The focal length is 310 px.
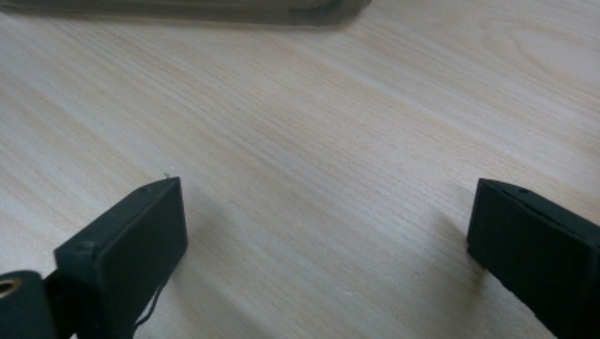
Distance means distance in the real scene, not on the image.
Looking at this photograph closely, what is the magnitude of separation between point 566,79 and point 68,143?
205mm

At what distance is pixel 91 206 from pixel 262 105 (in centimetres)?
7.1

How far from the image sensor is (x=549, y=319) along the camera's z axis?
0.06 meters

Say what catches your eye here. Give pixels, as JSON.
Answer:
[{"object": "bin", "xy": [212, 12]}]

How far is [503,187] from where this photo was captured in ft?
0.25

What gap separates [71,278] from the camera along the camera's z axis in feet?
0.17

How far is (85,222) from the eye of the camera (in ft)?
0.34

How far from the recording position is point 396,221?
102mm

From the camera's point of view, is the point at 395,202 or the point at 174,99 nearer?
the point at 395,202

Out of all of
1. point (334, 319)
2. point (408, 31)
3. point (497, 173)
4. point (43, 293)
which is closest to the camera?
point (43, 293)

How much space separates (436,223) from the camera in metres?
0.10

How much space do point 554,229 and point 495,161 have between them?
58 millimetres

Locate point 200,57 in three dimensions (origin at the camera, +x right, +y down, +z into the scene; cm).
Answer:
(-4.4, -5.0, 13.7)

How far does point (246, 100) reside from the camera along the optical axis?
0.13 meters

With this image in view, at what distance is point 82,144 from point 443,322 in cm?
13.8

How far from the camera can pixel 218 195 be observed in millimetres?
107

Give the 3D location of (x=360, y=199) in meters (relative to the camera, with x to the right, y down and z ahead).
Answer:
(0.021, 0.011, 0.106)

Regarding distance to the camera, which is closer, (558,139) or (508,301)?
(508,301)
